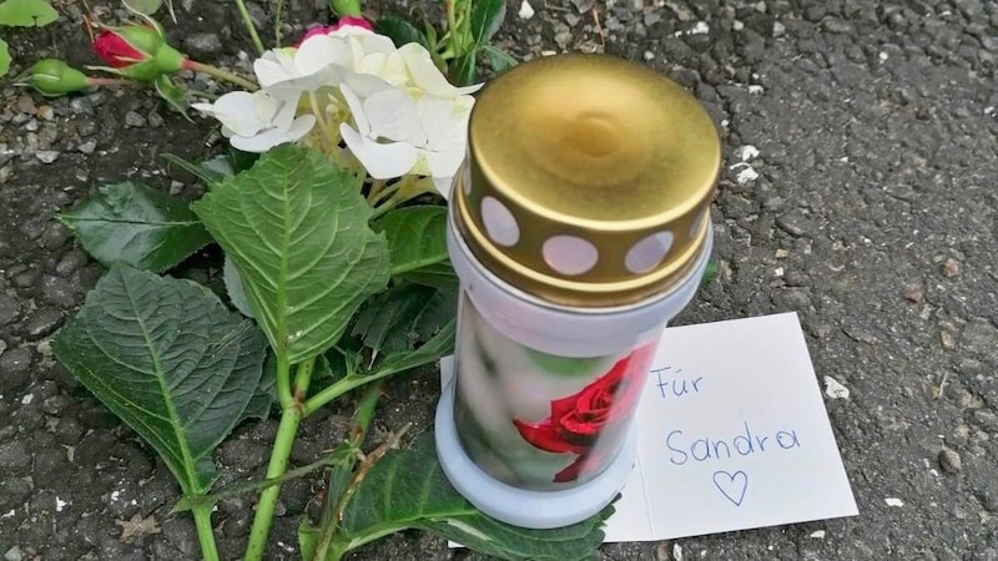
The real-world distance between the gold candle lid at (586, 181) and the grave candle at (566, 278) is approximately 25 mm.
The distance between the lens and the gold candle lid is 382 mm.
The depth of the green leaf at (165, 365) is 487 mm.
